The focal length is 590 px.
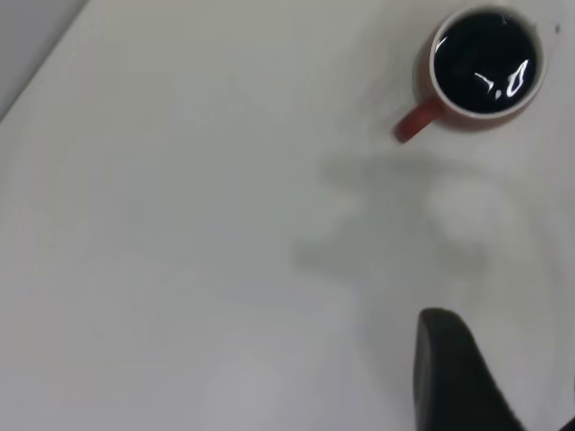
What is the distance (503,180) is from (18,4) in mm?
436

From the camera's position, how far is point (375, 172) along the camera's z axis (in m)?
0.516

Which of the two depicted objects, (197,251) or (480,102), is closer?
(480,102)

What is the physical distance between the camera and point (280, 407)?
549mm

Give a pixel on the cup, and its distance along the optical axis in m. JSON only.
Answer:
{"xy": [481, 64], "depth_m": 0.441}

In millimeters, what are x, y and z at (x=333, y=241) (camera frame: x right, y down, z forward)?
(41, 24, 528)

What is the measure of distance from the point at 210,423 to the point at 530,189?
0.361m

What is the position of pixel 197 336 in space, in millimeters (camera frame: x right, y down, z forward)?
(-85, 115, 559)

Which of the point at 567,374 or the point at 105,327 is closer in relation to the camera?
the point at 567,374

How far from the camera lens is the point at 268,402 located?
0.551 metres

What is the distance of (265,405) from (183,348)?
0.095m

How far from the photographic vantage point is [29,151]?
1.859 ft

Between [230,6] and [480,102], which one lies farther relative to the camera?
[230,6]

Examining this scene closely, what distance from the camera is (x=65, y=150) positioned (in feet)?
1.842

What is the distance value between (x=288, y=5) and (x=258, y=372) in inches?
13.15

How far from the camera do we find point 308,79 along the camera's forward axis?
1.703ft

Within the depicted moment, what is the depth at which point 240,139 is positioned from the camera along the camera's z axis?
0.535m

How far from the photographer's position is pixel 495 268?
0.503 meters
